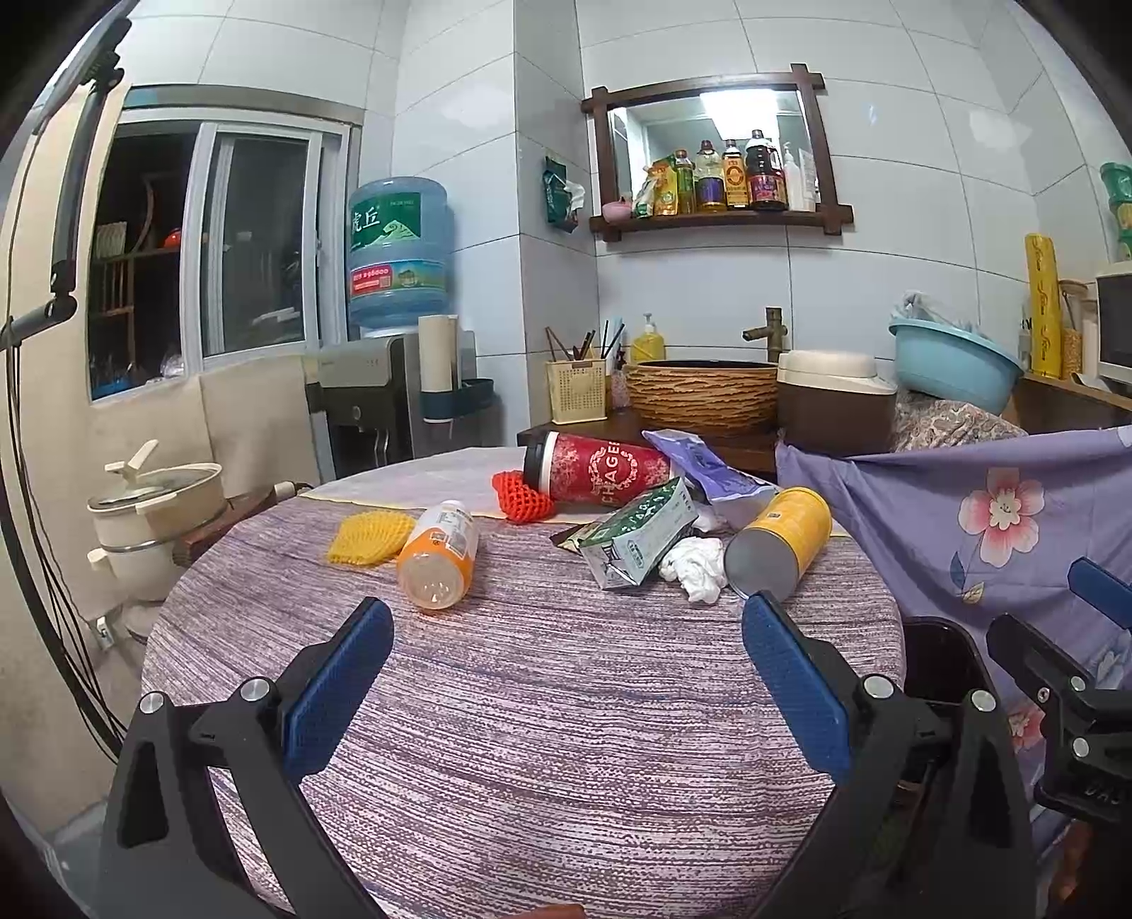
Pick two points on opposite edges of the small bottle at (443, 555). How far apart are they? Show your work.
True size ≈ 5.7 cm
Opposite edges: (402, 549), (474, 560)
Apparent size = √((474 - 402)² + (560 - 549)²) = 73 px
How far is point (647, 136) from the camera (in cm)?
105.1
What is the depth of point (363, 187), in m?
0.805
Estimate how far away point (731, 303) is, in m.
1.098
